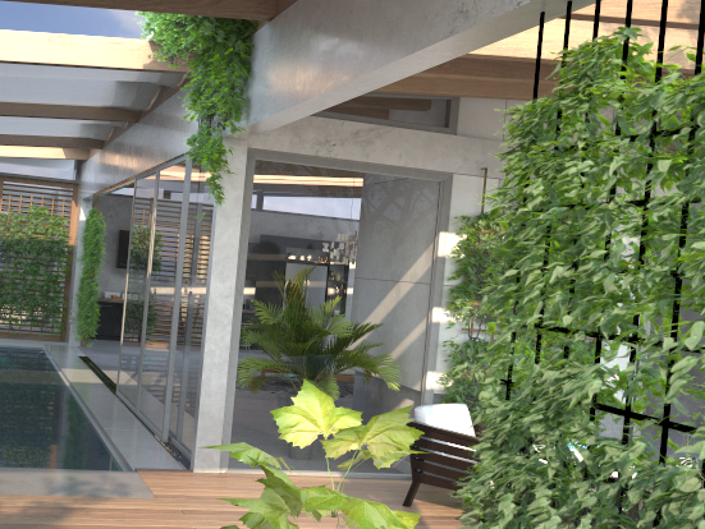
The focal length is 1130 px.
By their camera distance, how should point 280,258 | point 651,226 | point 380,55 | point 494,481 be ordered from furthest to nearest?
1. point 280,258
2. point 380,55
3. point 494,481
4. point 651,226

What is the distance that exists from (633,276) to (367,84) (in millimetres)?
3017

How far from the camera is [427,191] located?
9747 millimetres

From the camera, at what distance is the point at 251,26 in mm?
8341

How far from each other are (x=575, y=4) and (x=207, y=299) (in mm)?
5559

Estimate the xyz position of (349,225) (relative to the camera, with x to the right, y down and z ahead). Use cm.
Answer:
(-2, -33, 953)

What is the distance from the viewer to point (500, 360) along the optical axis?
13.6 ft

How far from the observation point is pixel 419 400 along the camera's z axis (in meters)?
9.75

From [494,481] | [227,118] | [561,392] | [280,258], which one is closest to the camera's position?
[561,392]

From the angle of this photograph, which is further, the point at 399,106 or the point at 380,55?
the point at 399,106

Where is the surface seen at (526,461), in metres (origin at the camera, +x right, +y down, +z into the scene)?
(0.59, 0.67, 3.86)

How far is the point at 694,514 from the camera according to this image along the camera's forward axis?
2.99m

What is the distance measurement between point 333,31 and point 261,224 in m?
3.09

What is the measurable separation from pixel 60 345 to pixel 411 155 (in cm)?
1291

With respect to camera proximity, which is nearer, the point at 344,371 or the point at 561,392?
the point at 561,392

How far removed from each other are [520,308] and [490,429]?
46 cm

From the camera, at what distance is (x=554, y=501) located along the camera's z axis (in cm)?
381

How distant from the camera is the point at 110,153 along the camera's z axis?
16.9 meters

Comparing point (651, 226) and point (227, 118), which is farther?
point (227, 118)

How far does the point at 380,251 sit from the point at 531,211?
18.6ft

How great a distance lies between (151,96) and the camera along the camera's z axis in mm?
12986

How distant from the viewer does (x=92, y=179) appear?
1927 cm

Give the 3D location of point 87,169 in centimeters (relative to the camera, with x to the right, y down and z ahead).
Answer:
(-477, -171, 2036)
